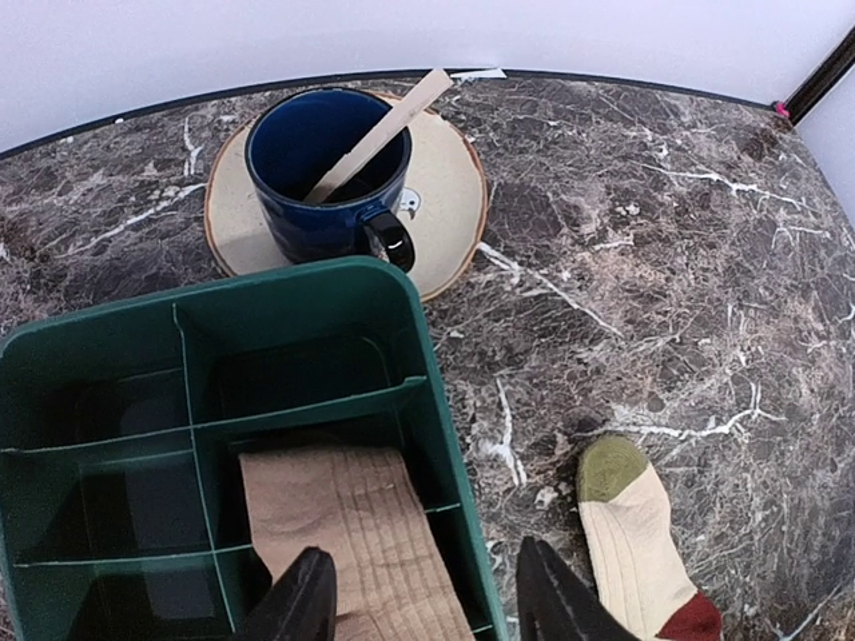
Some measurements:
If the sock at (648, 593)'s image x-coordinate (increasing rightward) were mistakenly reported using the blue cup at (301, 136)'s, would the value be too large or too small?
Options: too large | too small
too small

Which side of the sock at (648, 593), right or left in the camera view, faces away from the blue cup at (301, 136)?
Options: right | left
right

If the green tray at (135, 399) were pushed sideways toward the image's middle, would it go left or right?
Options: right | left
right

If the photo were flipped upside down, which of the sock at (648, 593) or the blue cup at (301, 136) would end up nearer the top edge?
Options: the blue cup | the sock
the sock

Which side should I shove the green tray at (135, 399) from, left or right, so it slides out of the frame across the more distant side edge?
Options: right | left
left

